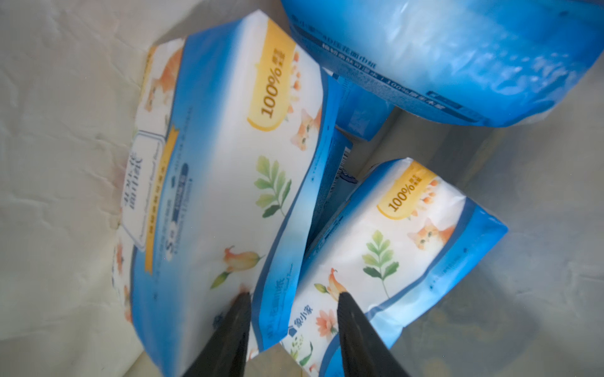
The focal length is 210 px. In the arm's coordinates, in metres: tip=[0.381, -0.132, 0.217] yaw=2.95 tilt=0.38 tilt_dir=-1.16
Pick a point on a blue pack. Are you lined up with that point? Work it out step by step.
Blue pack: at (466, 62)
Where the gripper would land: (311, 256)
Gap right in the image ≈ 0.068 m
Gap up in the image ≈ 0.099 m
Image right, in the arm's axes = (cos(yaw), sin(yaw)) = (cos(2.95), sin(2.95)) = (-0.982, 0.190)
Image up, in the arm's axes = (-sin(yaw), cos(yaw)) = (-0.190, -0.982)
Move = gap right × image right + gap up × image up = 0.068 × (-0.982, 0.190) + 0.099 × (-0.190, -0.982) = (-0.086, -0.084) m
New position = tip + move = (0.381, -0.132) + (-0.086, -0.084) = (0.295, -0.216) m
Distance to move = √((-0.086)² + (-0.084)²) = 0.120 m
Lined up (within 0.02 m)? 0.120 ≥ 0.02, so no
